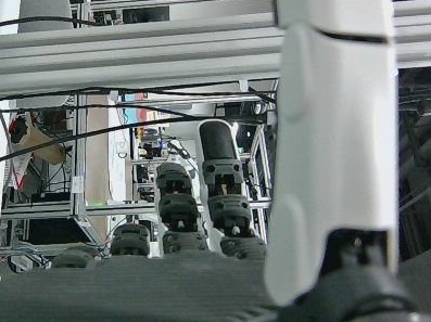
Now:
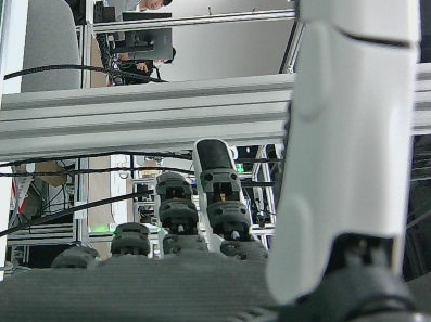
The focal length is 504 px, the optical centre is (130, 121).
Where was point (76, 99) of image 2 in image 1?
[68, 38]
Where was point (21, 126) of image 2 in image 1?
[18, 63]
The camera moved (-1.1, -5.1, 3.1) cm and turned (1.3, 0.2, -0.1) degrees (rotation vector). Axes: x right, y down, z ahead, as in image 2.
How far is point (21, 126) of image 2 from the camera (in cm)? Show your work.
In image 1: (18, 63)
Lens distortion: small
Without the rotation = (18, 63) rotated by (-1.3, -0.2, 0.1) degrees = (17, 74)
Disparity in y = 74 - 126 = -52 px
Pixels from centre = 74 - 121 = -47 px
Depth = (focal length * move down - pixels from centre * move ahead) / disparity = (504 * (-5.1) - (-47) * 3.1) / (-52) = (-2570.4 - (-145.7)) / (-52) = -2424.7 / (-52) = 46.6 cm
